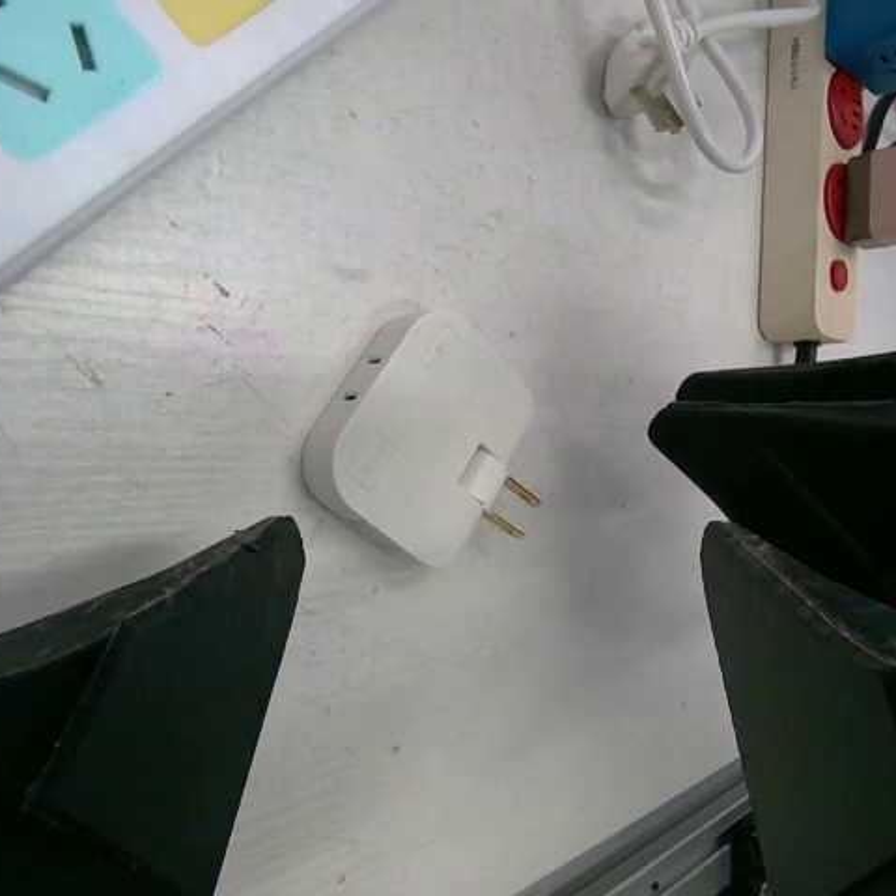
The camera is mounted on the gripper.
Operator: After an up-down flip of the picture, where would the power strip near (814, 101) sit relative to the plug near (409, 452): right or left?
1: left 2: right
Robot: 2
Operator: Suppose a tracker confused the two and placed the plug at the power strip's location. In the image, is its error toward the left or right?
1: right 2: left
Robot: 1
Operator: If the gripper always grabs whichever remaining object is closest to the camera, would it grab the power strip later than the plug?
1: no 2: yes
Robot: 2
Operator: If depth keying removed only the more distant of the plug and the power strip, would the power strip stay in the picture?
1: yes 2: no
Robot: 2
